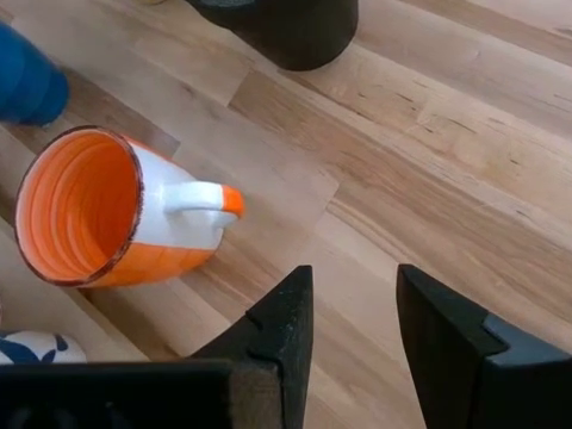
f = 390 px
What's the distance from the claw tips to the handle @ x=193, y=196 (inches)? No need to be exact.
5 inches.

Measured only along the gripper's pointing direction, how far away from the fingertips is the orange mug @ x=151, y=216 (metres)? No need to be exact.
0.09 metres.

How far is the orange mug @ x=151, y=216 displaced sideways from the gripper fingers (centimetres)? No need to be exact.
10 centimetres left.

